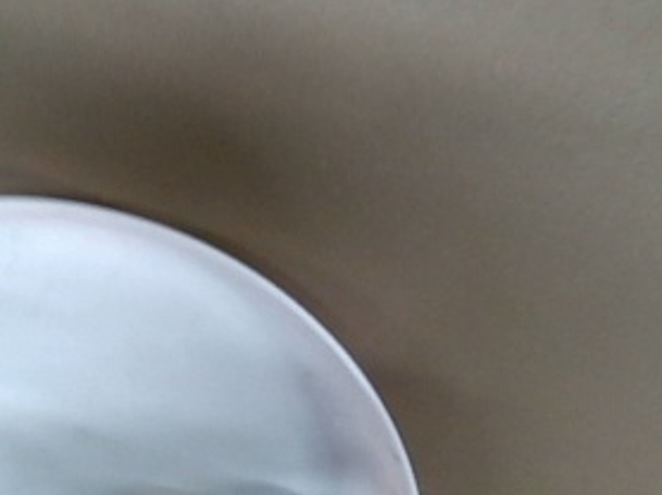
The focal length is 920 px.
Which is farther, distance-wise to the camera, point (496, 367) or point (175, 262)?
point (496, 367)

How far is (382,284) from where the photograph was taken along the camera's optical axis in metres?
0.215

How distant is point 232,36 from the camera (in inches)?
7.81

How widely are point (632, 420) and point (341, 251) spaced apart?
8.2 centimetres

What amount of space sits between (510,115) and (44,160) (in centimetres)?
10.4

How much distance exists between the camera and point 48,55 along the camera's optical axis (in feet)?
0.641

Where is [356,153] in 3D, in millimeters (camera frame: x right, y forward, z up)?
(5, 207, 21)

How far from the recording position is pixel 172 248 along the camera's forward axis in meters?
0.199

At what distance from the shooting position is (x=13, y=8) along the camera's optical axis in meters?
0.192

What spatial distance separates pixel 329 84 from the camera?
0.203 metres

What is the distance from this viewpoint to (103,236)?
0.655ft

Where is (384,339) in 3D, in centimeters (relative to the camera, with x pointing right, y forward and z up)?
(1.2, 21.9, -2.1)

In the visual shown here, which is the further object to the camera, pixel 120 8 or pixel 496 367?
pixel 496 367

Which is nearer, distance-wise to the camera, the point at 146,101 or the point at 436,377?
the point at 146,101

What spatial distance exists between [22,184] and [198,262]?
0.044 m

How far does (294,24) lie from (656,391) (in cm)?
12.2

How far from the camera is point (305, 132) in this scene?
0.205m

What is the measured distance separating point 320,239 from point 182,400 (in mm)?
50

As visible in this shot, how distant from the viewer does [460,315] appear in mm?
219

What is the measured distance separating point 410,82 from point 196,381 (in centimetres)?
8.3

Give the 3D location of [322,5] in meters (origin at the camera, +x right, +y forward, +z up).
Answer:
(-0.002, 0.199, 0.052)
